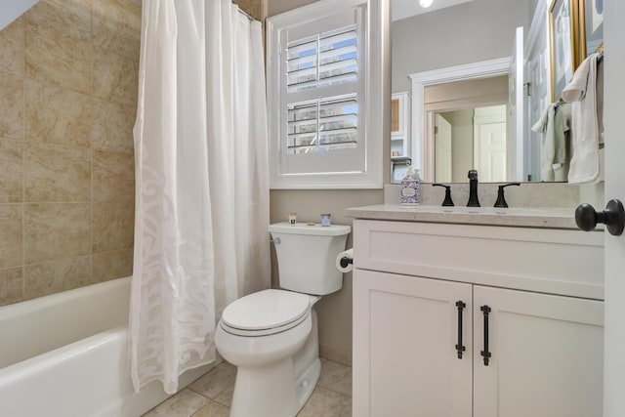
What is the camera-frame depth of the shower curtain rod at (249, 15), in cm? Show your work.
Opposite edges: (237, 7), (258, 20)
Real size across the line of sight ≈ 14.7 cm
Size in the image = sqrt((258 - 237)^2 + (20 - 7)^2) = 25 px
Focal length ≈ 310 px
Distance from the camera = focal length * real size / size in the image = 310 * 14.7 / 25 = 182.3 cm
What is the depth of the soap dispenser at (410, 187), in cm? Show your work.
Opposite edges: (411, 165), (409, 204)
Real size across the line of sight ≈ 19.2 cm
Size in the image = sqrt((411 - 409)^2 + (204 - 165)^2) = 39 px
Distance from the camera = focal length * real size / size in the image = 310 * 19.2 / 39 = 152.6 cm
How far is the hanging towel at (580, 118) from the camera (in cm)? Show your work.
Opposite edges: (582, 62), (583, 183)
Real size across the line of sight ≈ 34.1 cm
Size in the image = sqrt((583 - 582)^2 + (183 - 62)^2) = 121 px
Distance from the camera = focal length * real size / size in the image = 310 * 34.1 / 121 = 87.4 cm
